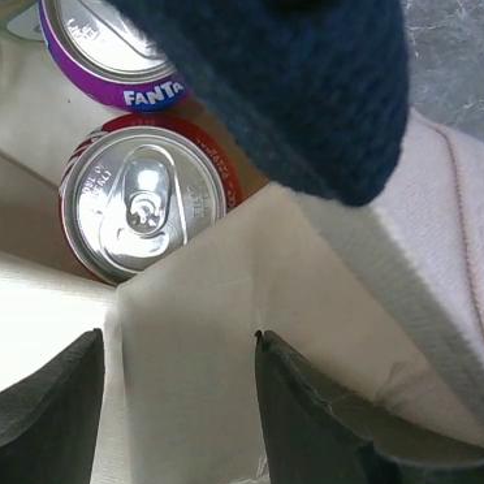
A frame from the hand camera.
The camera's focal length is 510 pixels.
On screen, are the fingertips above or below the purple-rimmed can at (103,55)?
below
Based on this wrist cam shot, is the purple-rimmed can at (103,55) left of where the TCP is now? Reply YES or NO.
YES
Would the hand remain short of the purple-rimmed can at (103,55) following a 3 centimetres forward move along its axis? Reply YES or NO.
YES
